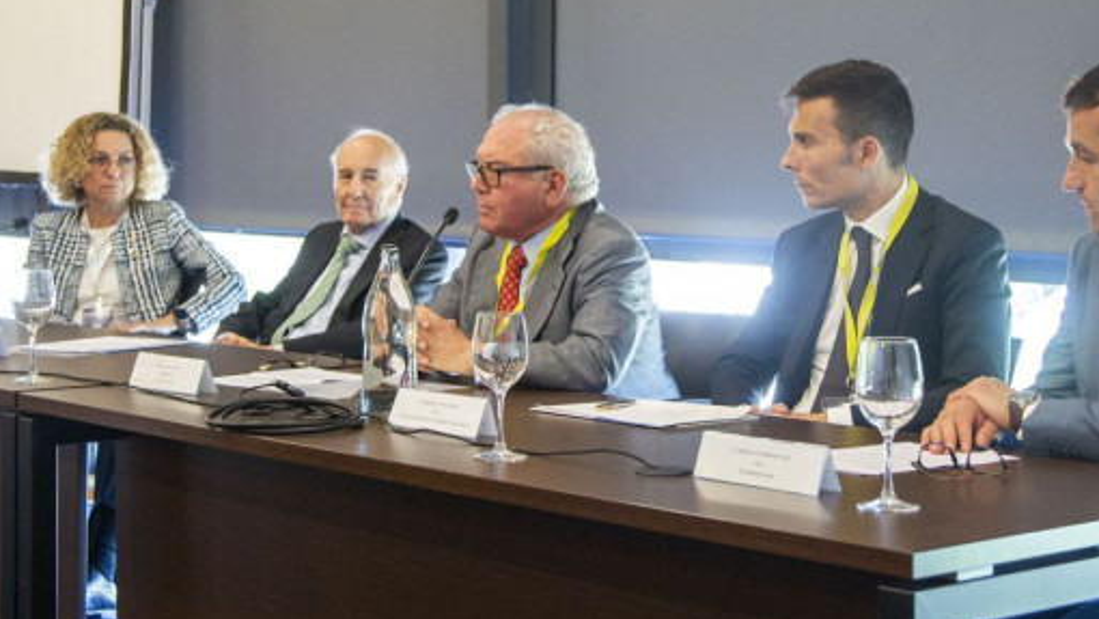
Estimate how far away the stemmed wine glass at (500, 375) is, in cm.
211.9
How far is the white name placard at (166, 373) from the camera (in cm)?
267.4
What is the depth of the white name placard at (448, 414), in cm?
230.7
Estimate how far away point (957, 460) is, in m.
2.047
